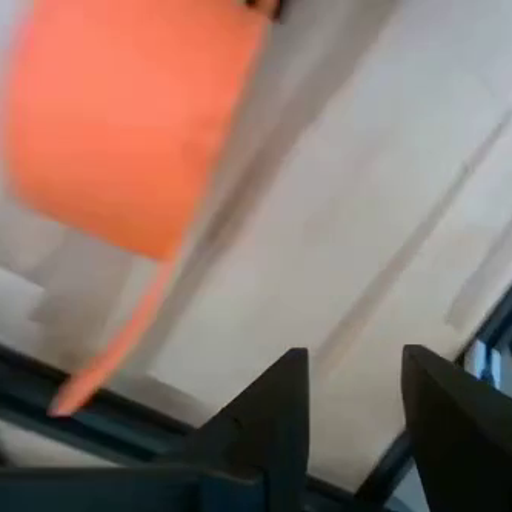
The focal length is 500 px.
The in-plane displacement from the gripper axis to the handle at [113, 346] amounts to 0.09 m left and 0.04 m down.
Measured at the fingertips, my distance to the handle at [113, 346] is 0.14 m.
